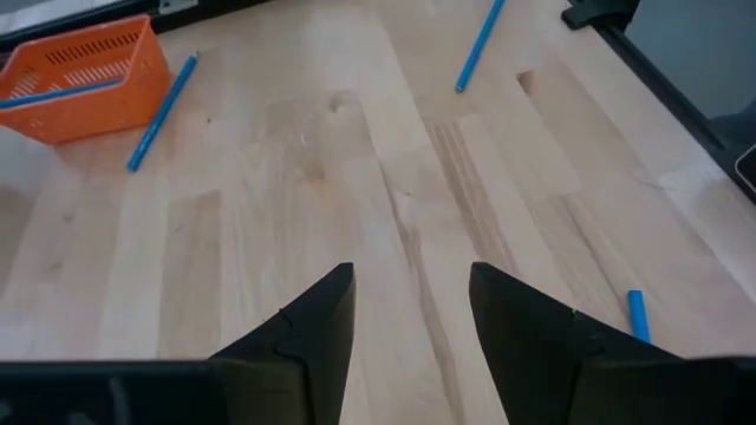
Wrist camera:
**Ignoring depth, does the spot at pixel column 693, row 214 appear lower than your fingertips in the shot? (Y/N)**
N

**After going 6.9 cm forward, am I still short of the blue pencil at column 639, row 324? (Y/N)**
Y

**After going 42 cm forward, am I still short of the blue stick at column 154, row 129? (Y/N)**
N

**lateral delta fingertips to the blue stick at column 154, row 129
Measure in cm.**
Left: 24.3 cm

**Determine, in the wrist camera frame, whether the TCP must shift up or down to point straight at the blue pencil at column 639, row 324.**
Down

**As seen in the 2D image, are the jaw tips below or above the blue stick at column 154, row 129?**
Below

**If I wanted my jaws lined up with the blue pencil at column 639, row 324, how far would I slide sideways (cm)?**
Right: 14.2 cm

